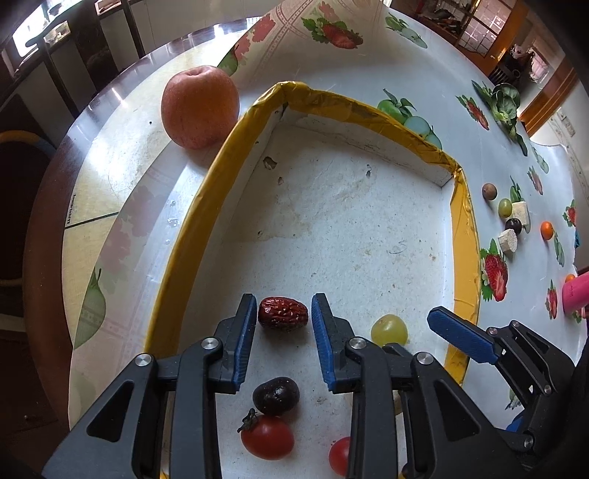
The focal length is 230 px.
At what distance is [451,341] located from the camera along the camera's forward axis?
0.105m

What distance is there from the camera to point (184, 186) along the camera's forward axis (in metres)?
0.168

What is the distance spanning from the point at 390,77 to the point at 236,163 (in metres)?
0.245

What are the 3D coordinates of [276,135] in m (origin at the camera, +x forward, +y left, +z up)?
(0.177, 0.006, 0.090)

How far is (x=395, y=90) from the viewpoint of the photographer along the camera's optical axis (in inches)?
8.19

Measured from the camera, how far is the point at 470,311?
11.6 cm

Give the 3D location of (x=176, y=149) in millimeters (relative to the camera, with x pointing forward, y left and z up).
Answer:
(173, 95, 82)

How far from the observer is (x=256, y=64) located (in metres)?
0.196

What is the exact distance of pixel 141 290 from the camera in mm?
135

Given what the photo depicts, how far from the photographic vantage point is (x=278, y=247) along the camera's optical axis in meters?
0.152

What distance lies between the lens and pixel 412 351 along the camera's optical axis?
135mm

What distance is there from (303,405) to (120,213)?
0.181 meters

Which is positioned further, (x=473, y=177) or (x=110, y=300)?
(x=473, y=177)

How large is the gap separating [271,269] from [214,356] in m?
0.079

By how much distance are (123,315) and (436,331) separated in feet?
0.691

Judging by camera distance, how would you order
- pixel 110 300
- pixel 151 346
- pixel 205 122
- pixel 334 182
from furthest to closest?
pixel 334 182 > pixel 205 122 > pixel 110 300 > pixel 151 346

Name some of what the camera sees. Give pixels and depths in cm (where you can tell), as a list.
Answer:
- green grape [389,329]: 12.3 cm
- small orange fruit [547,229]
- dark grape [276,395]: 10.4 cm
- red date [282,314]: 12.2 cm
- pink cup [576,293]
- large apple [200,106]: 13.5 cm

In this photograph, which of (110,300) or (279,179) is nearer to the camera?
(110,300)
